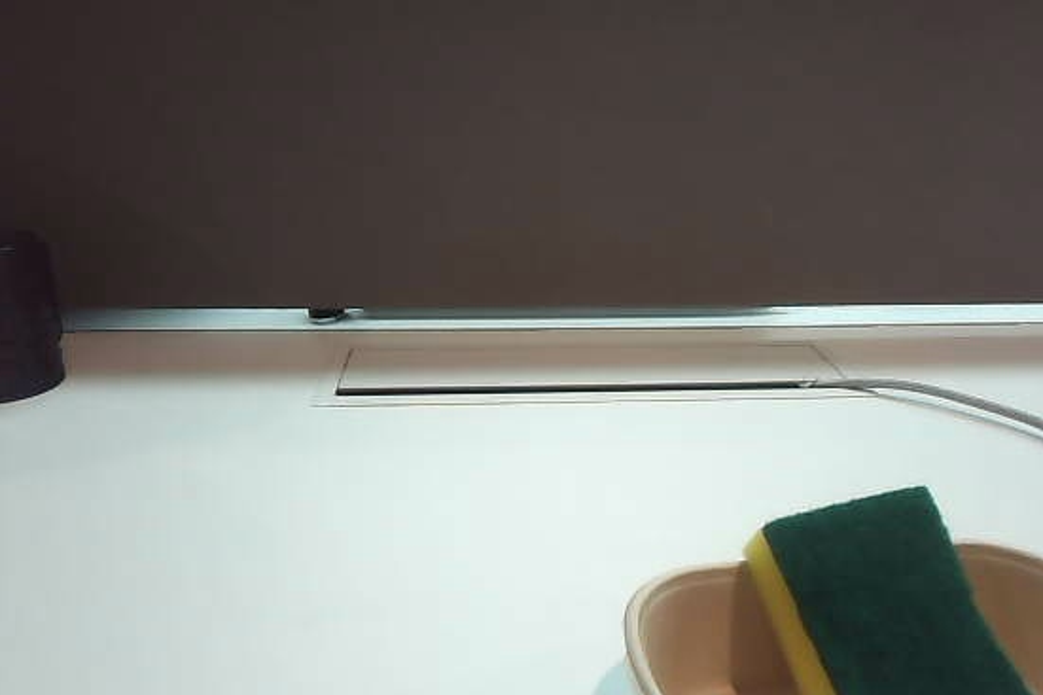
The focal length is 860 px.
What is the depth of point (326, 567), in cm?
40.9
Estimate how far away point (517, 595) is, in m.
0.393
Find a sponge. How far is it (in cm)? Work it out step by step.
Position in the image: (907, 682)
Edges: (796, 680), (975, 608)
Apparent span = sqrt((975 - 796)**2 + (680 - 608)**2) = 193 px
Real span ~ 6.7 cm
Depth = focal length * real span / apparent span = 860 * 6.7 / 193 = 29.9 cm
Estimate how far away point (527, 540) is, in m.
0.432
